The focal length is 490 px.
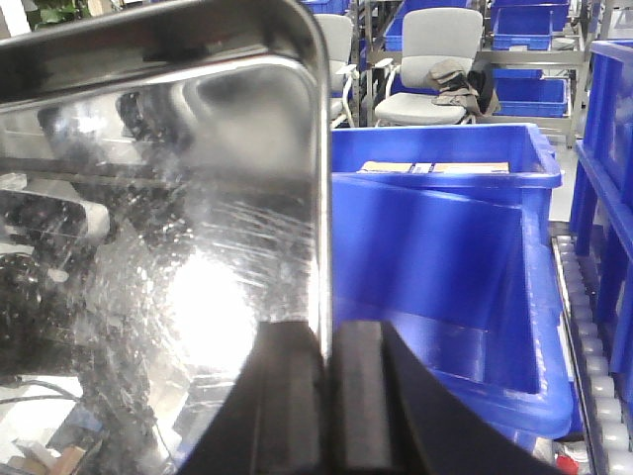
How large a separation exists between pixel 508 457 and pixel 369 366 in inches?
1.39

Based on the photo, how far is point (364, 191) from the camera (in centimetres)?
63.6

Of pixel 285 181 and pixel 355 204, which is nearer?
pixel 285 181

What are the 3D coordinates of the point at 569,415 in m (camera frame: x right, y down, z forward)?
(0.136, 0.105, 0.268)

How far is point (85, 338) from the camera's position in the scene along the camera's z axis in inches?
8.59

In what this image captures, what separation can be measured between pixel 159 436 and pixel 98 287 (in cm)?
7.1

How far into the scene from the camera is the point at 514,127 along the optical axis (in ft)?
2.538

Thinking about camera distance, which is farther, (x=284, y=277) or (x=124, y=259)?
(x=124, y=259)

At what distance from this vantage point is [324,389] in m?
0.097

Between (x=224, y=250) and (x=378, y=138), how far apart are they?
0.724 meters

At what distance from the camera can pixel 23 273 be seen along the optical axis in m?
0.237

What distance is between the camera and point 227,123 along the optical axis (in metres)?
0.195

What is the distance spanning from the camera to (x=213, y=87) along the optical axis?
0.199m

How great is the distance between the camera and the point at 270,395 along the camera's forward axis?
9.1cm

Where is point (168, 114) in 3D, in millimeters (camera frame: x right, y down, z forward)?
(-63, -45, 209)

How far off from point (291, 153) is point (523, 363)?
263 mm

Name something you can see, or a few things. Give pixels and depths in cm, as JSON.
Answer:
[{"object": "silver tray", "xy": [168, 248], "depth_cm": 20.7}]

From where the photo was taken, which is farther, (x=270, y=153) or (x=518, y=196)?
(x=518, y=196)
